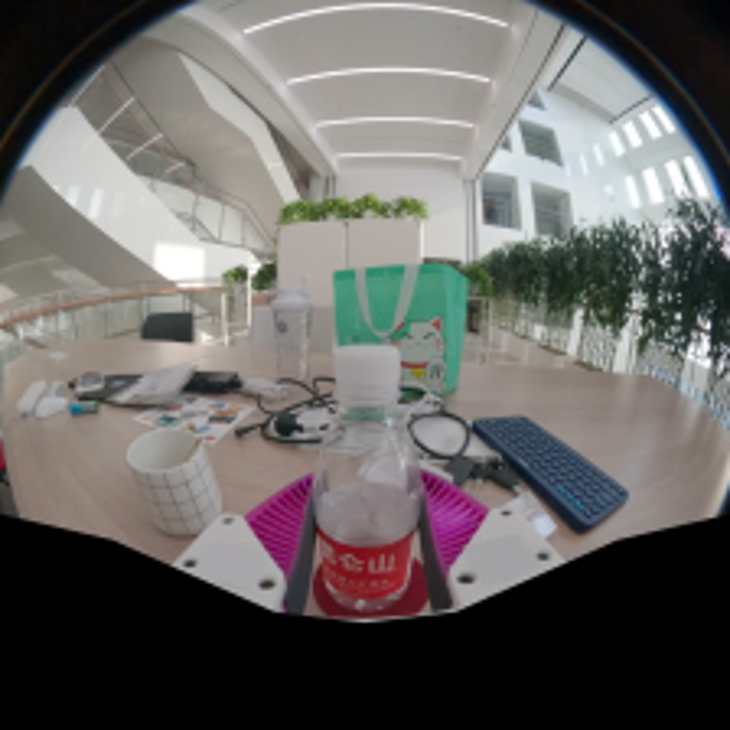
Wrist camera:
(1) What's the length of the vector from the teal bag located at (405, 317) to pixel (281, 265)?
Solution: The direct distance between the teal bag located at (405, 317) and pixel (281, 265) works out to 2.708 m.
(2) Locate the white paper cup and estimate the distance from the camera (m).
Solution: (174, 477), 0.170 m
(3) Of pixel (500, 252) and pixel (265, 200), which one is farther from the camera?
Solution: Looking at pixel (265, 200) and pixel (500, 252), the one further back is pixel (265, 200).
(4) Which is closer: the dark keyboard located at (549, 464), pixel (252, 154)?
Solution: Looking at the dark keyboard located at (549, 464) and pixel (252, 154), what sits nearer the lens is the dark keyboard located at (549, 464).
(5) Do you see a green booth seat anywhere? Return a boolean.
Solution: False
